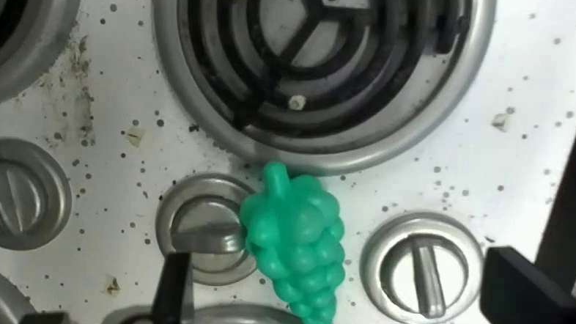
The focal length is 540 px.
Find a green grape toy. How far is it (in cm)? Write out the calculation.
Position in the image: (290, 215)
Opposite edges: (266, 275), (339, 209)
Size in pixels = sqrt((339 - 266)^2 + (275 - 209)^2) = 98 px
Real size ≈ 4.0 cm
Depth = focal length * real size / size in pixels = 540 * 4.0 / 98 = 22.0 cm
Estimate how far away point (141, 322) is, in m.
0.113
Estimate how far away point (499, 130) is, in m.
0.233
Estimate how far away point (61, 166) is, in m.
0.253
